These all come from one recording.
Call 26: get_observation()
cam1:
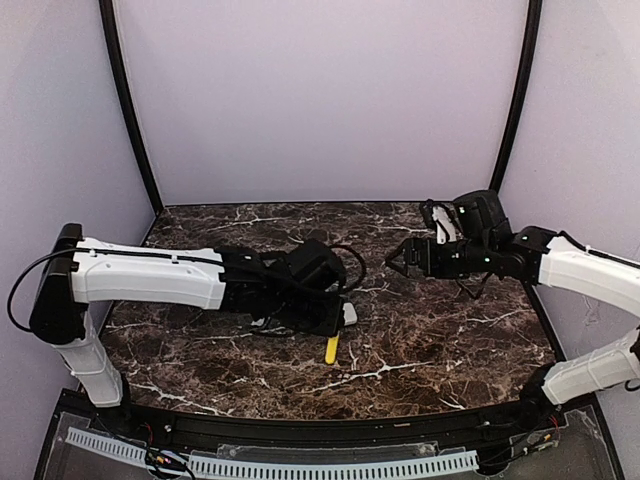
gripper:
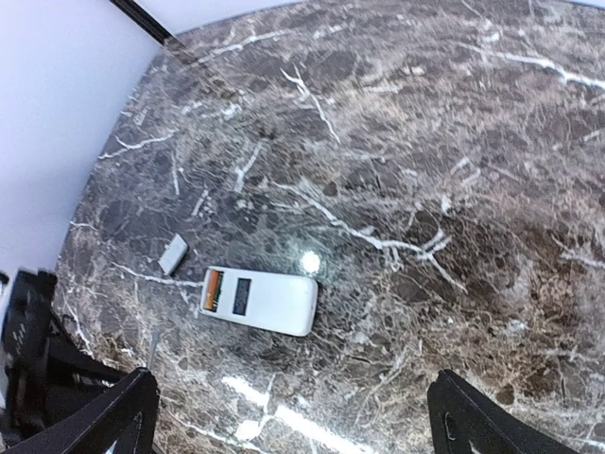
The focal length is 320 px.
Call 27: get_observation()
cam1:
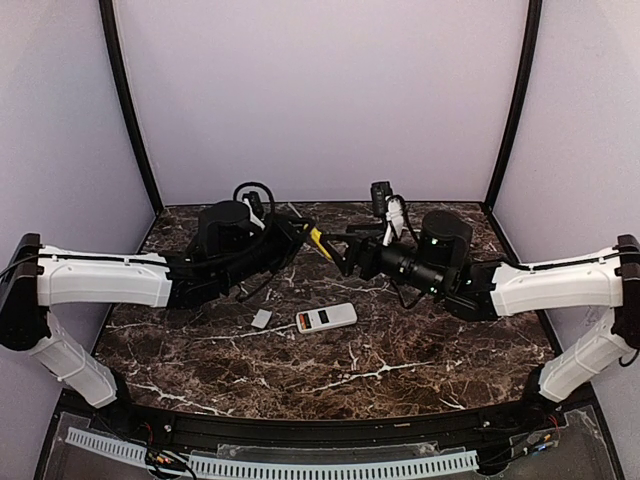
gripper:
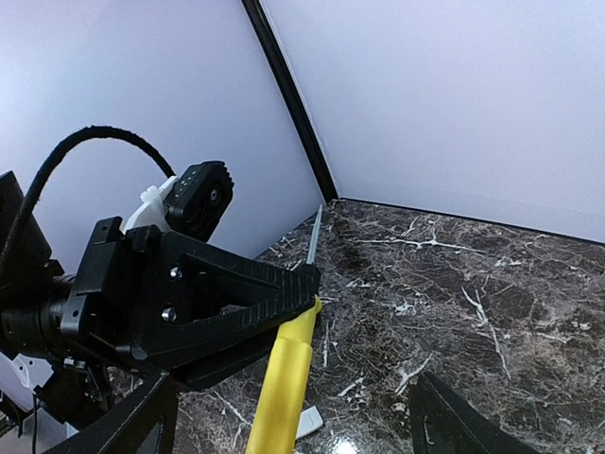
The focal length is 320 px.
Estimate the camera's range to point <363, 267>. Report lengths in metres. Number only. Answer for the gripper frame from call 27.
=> 0.570
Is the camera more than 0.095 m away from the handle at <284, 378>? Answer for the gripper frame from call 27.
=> Yes.
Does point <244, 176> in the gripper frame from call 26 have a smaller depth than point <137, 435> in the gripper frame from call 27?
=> No.
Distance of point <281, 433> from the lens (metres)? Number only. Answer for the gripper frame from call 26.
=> 0.264
